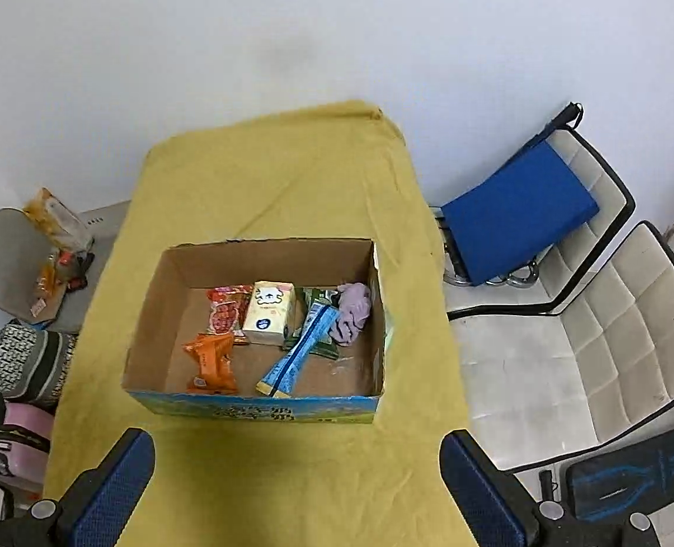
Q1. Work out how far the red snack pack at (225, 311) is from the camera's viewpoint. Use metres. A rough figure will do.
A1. Roughly 0.56 m.

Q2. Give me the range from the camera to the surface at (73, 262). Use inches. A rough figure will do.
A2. Roughly 41 in.

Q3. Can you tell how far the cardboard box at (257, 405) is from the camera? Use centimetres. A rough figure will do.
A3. Roughly 41 cm.

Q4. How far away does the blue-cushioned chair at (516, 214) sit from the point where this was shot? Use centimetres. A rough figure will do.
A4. Roughly 94 cm.

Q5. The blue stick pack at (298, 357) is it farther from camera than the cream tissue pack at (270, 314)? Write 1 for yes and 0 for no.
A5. 0

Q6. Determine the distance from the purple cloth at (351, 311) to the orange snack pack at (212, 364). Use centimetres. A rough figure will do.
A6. Roughly 21 cm.

